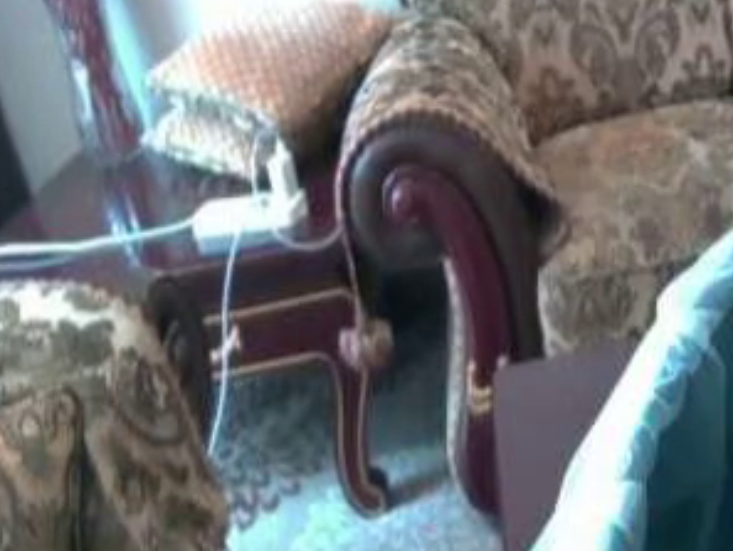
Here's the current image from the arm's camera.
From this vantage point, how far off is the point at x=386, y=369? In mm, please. 1536 mm.
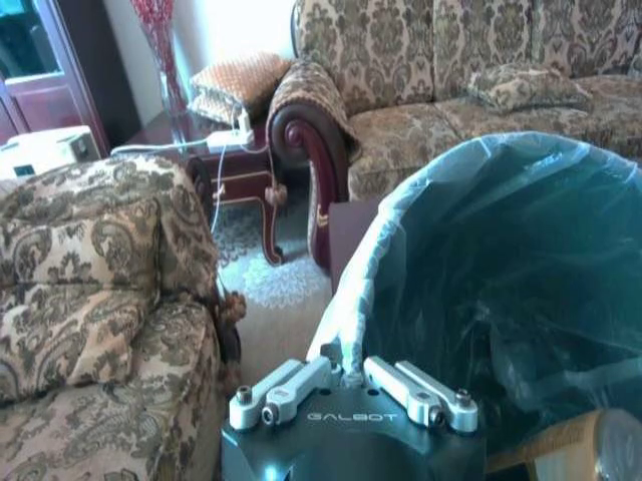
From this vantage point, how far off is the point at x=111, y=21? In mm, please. 1977 mm.
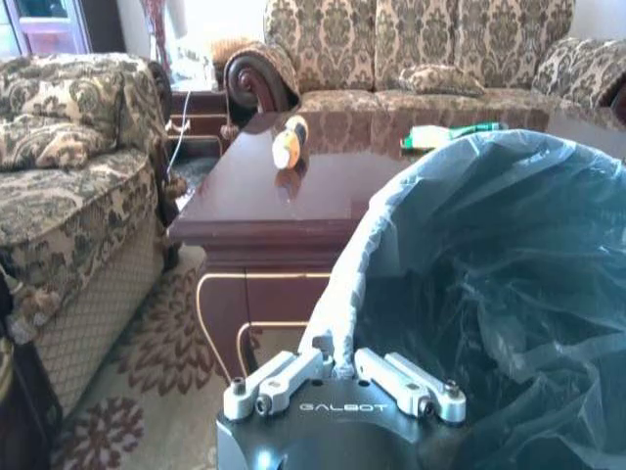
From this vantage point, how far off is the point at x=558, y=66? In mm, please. 1974 mm.
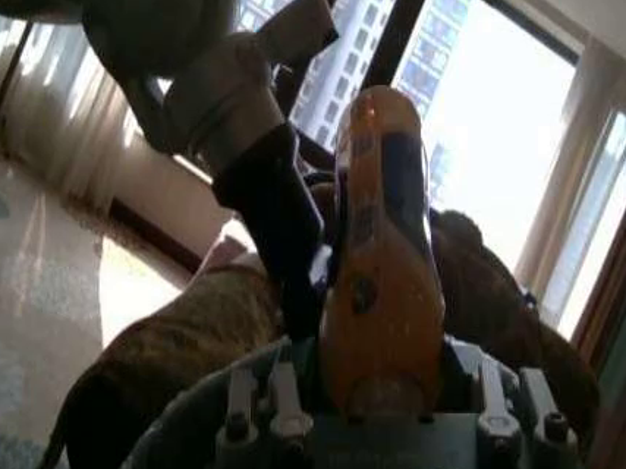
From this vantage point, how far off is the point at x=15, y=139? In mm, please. 3260 mm.
